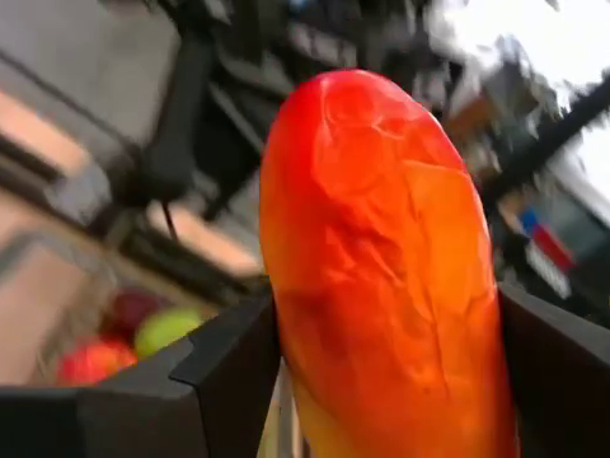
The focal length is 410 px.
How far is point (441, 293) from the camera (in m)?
0.084
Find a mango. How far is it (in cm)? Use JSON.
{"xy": [378, 266], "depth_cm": 8.3}
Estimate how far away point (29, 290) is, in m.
0.444
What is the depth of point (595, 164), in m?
3.774
